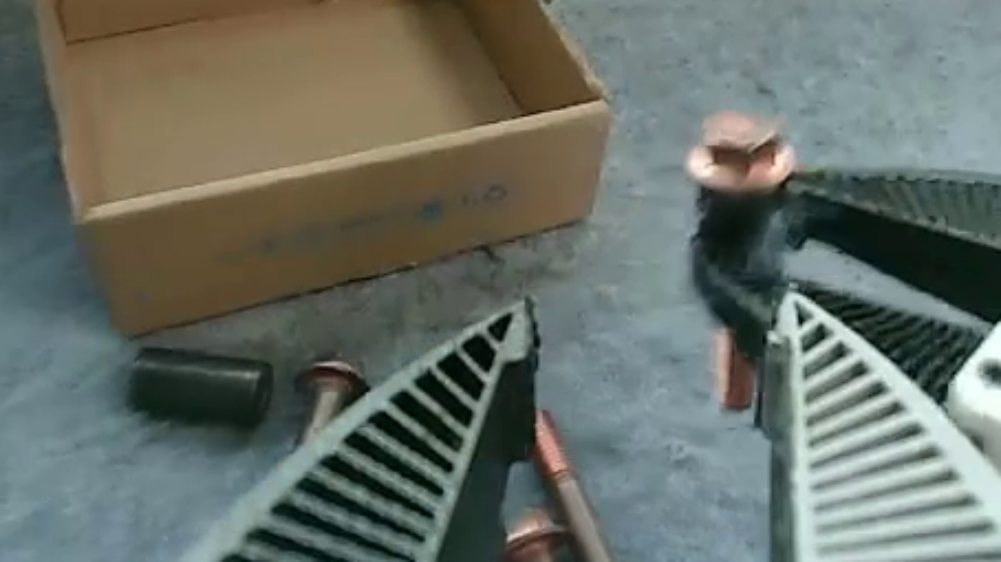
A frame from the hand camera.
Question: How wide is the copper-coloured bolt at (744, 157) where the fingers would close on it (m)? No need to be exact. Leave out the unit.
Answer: 0.02

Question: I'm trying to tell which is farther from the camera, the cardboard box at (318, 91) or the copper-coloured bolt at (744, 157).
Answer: cardboard box

